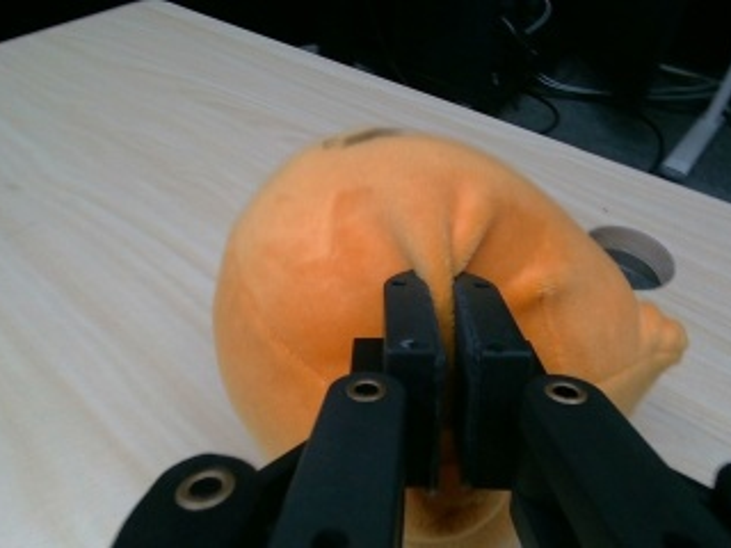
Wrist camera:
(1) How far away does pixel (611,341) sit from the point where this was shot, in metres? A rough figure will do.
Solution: Roughly 0.11 m from the viewpoint.
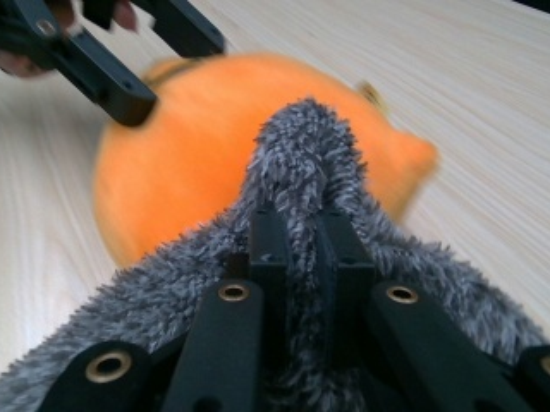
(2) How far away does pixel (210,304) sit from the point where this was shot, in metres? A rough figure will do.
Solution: Roughly 0.06 m from the viewpoint.
